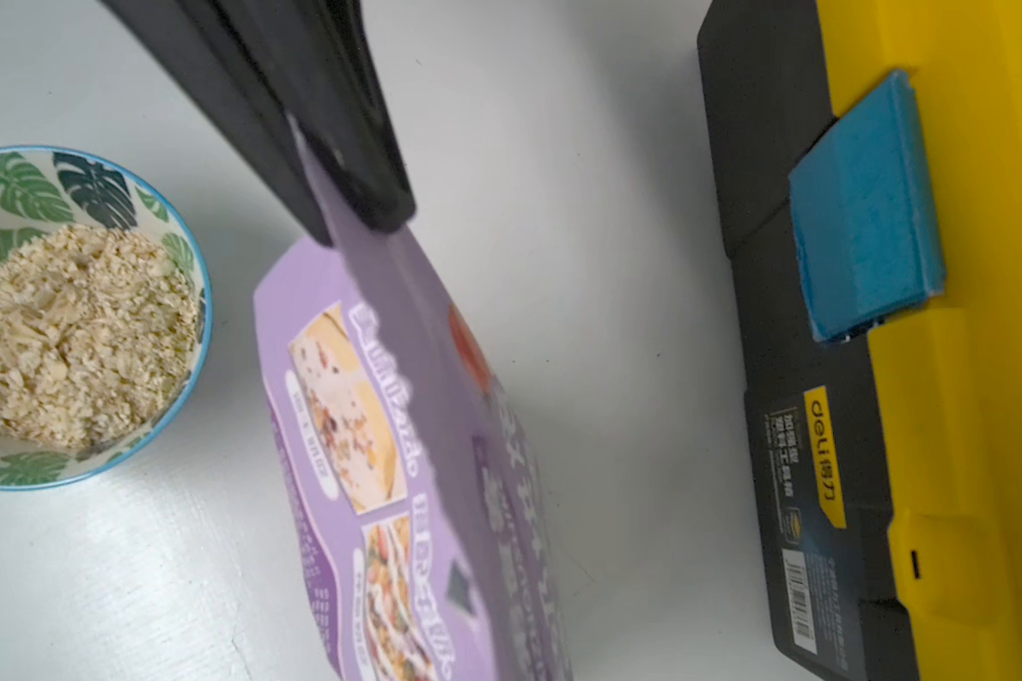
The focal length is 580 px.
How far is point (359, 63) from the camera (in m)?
0.090
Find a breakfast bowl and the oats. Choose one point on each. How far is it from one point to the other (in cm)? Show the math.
Breakfast bowl: at (18, 314), depth ≈ 22.3 cm
Oats: at (67, 336), depth ≈ 22.9 cm
Gap across the image ≈ 1.5 cm
Depth gap = 22.9 - 22.3 = 0.6 cm
Total distance = √(gap across the image² + depth gap²) = √(1.5² + 0.6²) = 1.6 cm
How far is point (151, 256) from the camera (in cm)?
24.8
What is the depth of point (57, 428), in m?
0.231
